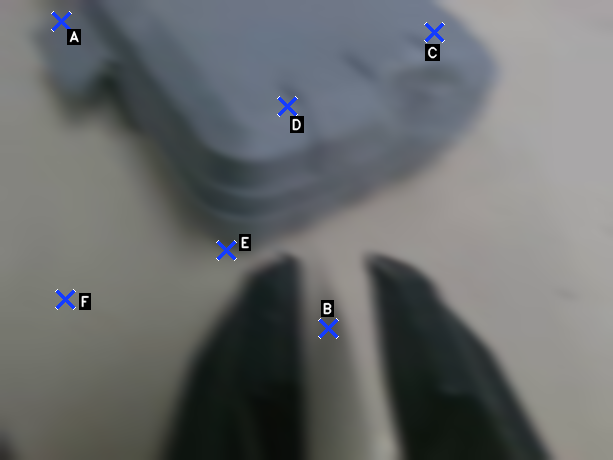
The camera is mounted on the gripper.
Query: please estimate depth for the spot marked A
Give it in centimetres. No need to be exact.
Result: I'd say 12 cm.
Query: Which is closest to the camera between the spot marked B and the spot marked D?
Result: That would be the spot marked D.
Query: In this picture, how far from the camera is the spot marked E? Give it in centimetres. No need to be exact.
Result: About 12 cm.
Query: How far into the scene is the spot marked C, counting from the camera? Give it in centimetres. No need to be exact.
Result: I'd say 12 cm.
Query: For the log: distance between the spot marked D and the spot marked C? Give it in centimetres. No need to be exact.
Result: Just about 6 cm.
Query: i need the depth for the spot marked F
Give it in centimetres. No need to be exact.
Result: About 10 cm.
